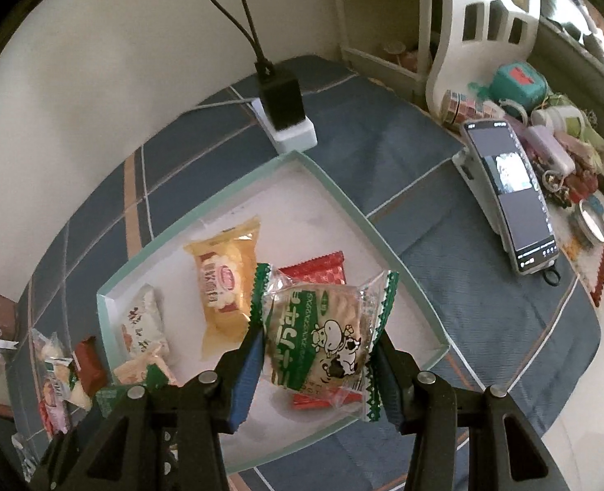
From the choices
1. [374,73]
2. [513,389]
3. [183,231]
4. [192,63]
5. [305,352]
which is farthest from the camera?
[374,73]

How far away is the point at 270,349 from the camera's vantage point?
10.0 cm

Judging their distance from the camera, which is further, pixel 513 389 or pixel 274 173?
pixel 274 173

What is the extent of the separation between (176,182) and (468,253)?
355 millimetres

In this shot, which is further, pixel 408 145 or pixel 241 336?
pixel 408 145

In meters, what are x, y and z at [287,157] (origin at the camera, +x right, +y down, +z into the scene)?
(-0.016, -0.090, 0.246)

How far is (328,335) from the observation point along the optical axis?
94mm

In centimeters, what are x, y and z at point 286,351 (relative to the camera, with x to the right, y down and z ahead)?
(-0.7, 4.3, 9.7)

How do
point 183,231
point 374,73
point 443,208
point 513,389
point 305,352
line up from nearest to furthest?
point 305,352 < point 513,389 < point 443,208 < point 183,231 < point 374,73

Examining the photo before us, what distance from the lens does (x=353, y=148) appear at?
27.0cm

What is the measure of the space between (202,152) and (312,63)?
27.2 cm

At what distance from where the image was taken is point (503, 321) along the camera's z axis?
0.534 ft

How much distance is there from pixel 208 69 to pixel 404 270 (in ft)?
1.508

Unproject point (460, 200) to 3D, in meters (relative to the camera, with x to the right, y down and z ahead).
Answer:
(0.161, -0.049, 0.220)

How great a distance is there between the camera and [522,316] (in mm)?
159

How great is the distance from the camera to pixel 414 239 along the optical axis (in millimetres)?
213

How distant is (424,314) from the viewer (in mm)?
171

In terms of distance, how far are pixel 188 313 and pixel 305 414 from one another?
0.142m

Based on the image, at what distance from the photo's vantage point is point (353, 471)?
5.48 inches

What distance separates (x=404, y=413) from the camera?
5.8cm

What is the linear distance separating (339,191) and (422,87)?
297mm

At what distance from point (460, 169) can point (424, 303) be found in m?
0.171

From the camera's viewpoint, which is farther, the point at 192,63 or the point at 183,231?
the point at 192,63
